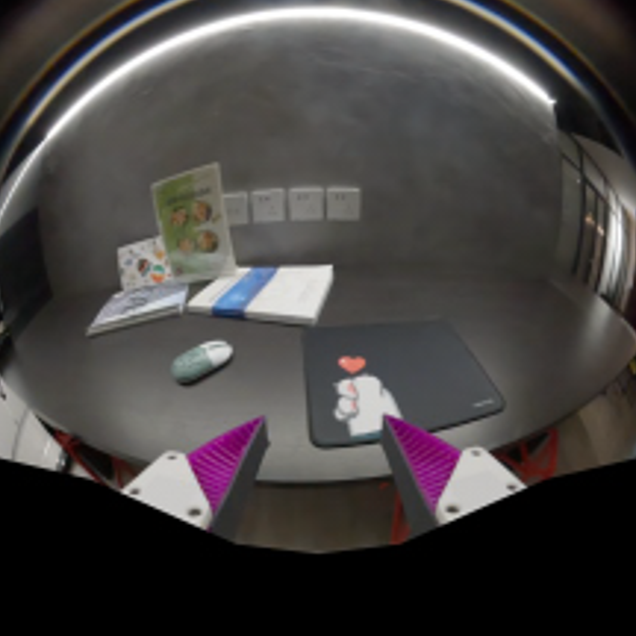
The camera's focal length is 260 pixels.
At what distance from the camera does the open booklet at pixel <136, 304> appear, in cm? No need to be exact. 56
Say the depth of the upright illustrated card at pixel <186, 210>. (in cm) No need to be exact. 57
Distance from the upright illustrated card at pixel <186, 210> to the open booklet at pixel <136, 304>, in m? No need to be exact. 0.28
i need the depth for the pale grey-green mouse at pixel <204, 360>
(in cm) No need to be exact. 37
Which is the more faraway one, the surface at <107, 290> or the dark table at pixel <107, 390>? surface at <107, 290>
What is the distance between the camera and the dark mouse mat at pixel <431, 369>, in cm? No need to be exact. 38
